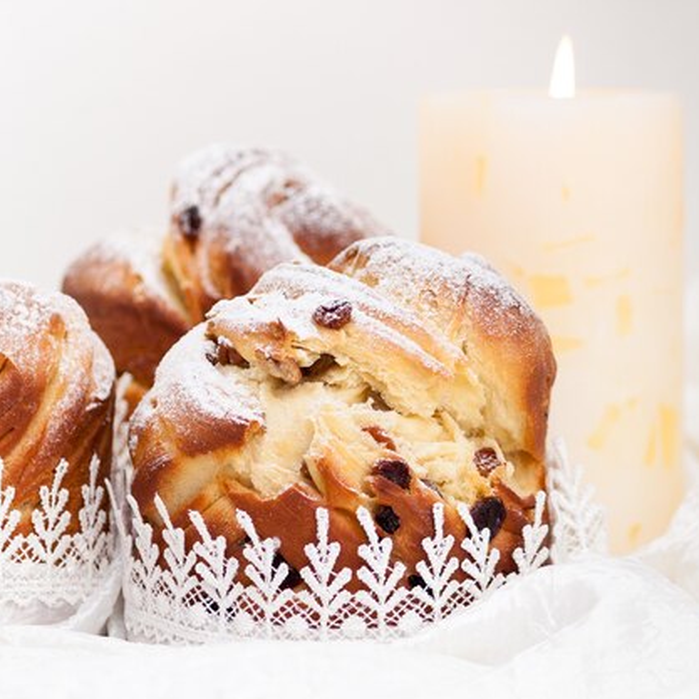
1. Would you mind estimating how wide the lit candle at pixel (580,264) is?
~7.8 centimetres
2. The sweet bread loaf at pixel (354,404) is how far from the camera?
~63.7 centimetres
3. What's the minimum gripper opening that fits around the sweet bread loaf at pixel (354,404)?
~11.0 centimetres
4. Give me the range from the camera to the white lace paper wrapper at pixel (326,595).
~62.7 centimetres
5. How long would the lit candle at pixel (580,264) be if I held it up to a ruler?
~13.8 centimetres
